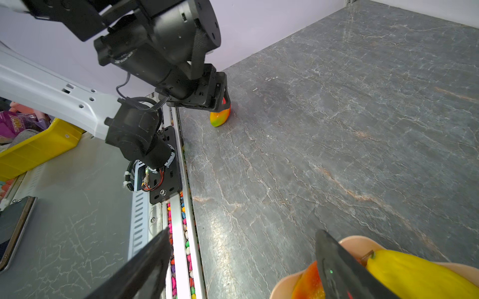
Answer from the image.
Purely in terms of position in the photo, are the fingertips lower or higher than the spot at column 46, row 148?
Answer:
Lower.
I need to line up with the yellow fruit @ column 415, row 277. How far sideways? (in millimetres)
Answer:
142 millimetres to the right.
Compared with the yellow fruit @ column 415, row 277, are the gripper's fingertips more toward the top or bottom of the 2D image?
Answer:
Top.
